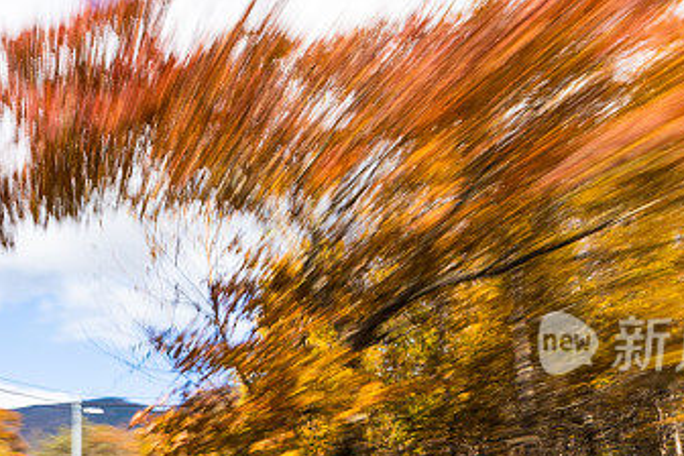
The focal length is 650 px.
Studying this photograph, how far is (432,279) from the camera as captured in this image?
15.7ft

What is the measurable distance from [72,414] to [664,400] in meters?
30.9

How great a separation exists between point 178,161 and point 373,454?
3541 mm

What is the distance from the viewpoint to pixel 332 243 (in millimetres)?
4891

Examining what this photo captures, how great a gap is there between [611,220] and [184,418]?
146 inches

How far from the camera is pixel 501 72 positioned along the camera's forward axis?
3.96 meters

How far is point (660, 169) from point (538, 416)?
3.73 metres

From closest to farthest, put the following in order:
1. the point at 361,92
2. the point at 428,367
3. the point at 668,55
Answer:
the point at 668,55 < the point at 361,92 < the point at 428,367

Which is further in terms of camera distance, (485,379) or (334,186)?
(485,379)

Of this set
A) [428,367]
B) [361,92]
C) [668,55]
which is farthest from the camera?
[428,367]

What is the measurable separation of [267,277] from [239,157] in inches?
39.0

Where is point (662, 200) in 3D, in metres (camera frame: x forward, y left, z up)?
(3.68, -1.45, 0.08)

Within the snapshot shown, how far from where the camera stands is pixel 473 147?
13.4 ft

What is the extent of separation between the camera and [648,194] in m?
3.70

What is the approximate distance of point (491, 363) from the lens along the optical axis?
5.98 m

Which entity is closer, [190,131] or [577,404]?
[190,131]

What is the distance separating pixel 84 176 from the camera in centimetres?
532

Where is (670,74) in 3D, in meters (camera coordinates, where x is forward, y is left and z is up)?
(3.55, -1.38, 0.63)

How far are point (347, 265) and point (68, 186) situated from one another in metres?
2.54

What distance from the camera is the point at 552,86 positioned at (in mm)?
3894

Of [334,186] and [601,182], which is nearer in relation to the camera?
[601,182]

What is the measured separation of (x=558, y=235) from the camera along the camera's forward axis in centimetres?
441

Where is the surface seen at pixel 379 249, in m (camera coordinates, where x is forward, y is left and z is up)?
(4.71, -0.21, -0.17)
